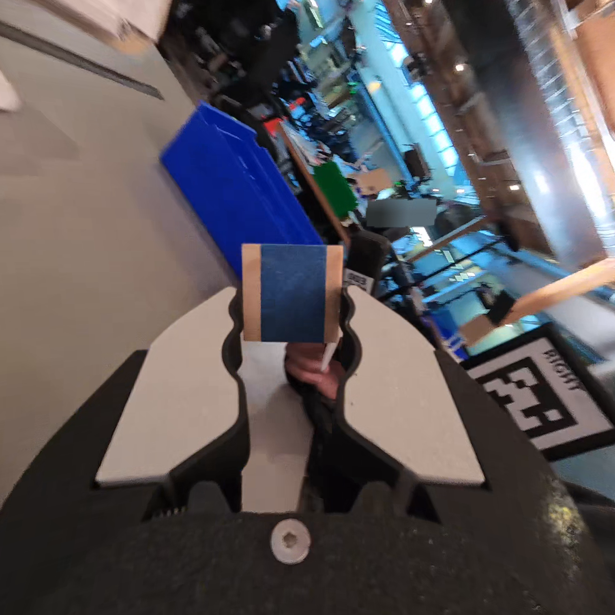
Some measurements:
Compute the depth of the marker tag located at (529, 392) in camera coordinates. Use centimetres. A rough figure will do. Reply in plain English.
In camera coordinates, the marker tag located at (529, 392) has a depth of 71 cm.

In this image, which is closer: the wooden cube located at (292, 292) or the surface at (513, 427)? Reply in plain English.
Of the wooden cube located at (292, 292) and the surface at (513, 427), nearest the camera position is the surface at (513, 427).

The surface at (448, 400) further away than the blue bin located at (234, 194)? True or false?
false

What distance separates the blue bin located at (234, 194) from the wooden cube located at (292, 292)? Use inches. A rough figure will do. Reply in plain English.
distance from the blue bin located at (234, 194) to the wooden cube located at (292, 292) is roughly 15 in

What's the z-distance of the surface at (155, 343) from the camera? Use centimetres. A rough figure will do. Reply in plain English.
The surface at (155, 343) has a depth from the camera of 9 cm.

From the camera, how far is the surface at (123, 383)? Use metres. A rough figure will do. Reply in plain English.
From the lens, the surface at (123, 383) is about 0.08 m away.

